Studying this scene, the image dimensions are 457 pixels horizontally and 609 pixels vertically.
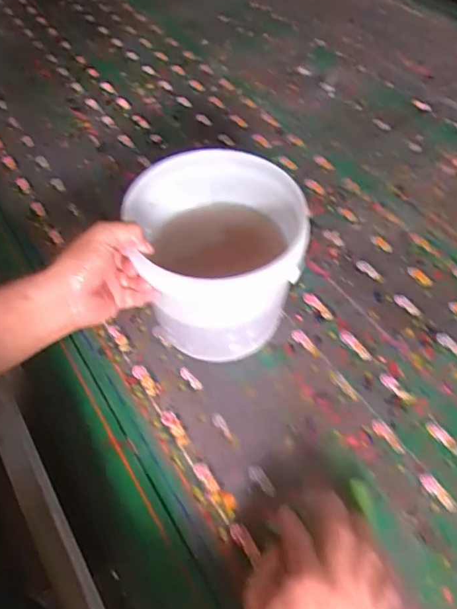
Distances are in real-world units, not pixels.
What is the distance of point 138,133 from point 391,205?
500 millimetres

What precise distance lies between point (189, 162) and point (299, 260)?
19.1cm

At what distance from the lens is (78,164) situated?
90.8cm

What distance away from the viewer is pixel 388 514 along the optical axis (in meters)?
0.50

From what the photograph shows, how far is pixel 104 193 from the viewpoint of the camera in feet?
2.97

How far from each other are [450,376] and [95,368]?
45.7cm

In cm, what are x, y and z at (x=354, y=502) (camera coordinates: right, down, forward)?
(13.4, 21.2, 50.3)

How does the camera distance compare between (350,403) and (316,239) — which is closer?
(350,403)

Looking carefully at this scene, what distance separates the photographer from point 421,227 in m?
0.79

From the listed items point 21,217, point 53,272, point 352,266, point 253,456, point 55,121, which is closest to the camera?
point 53,272

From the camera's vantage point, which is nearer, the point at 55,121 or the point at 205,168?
the point at 205,168

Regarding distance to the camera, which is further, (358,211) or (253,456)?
(358,211)

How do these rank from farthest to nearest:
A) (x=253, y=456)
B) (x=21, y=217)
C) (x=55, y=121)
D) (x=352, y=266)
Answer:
1. (x=55, y=121)
2. (x=21, y=217)
3. (x=352, y=266)
4. (x=253, y=456)

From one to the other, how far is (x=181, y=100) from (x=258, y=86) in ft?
0.55

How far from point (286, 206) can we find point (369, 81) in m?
0.56

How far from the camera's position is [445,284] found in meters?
0.68

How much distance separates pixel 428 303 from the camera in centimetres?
66.2

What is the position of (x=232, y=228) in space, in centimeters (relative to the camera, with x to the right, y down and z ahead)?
(0.5, -9.7, 60.4)

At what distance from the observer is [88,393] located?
60.1cm

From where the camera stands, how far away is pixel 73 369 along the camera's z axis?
2.044 ft

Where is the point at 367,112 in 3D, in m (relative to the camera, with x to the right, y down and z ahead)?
(0.287, -0.396, 0.975)

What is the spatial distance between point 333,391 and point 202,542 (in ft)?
0.77

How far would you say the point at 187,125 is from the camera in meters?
0.93
